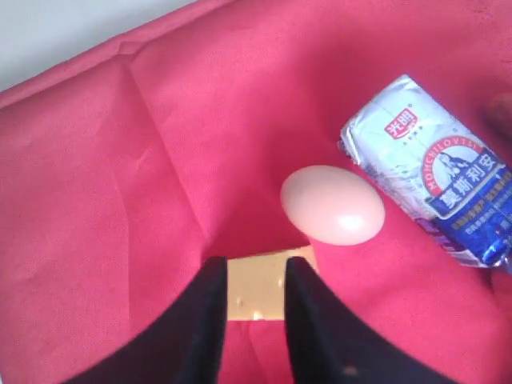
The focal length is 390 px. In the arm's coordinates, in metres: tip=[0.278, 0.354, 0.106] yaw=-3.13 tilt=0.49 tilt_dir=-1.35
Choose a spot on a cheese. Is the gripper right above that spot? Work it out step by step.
Cheese: at (258, 290)
Going straight down, the gripper lands at: (271, 261)
Gap right in the image ~ -0.008 m
Gap up in the image ~ -0.017 m
Image right, in the arm's axes = (cos(yaw), sin(yaw)) = (cos(-3.13), sin(-3.13)) = (-1.000, -0.012)
Image up, in the arm's axes = (-sin(yaw), cos(yaw)) = (0.012, -1.000)
Move = gap right * image right + gap up * image up = -0.008 * (-1.000, -0.012) + (-0.017) * (0.012, -1.000) = (0.008, 0.017) m
Goal = tip + move = (0.278, 0.354) + (0.008, 0.017) = (0.286, 0.371) m
Distance to move = sqrt(0.008**2 + 0.017**2) = 0.019 m
Lined up (within 0.02 m)? 0.019 < 0.02, so yes
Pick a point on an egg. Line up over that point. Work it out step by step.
Egg: at (332, 204)
Going straight down, the gripper lands at: (271, 261)
Gap right in the image ~ 0.031 m
Gap up in the image ~ 0.030 m
Image right, in the arm's axes = (cos(yaw), sin(yaw)) = (cos(-3.13), sin(-3.13)) = (-1.000, -0.012)
Image up, in the arm's axes = (-sin(yaw), cos(yaw)) = (0.012, -1.000)
Move = gap right * image right + gap up * image up = 0.031 * (-1.000, -0.012) + 0.030 * (0.012, -1.000) = (-0.031, -0.030) m
Goal = tip + move = (0.278, 0.354) + (-0.031, -0.030) = (0.247, 0.324) m
Distance to move = sqrt((-0.031)**2 + (-0.030)**2) = 0.043 m
Already lined up (within 0.02 m)? 0.043 >= 0.02, so no
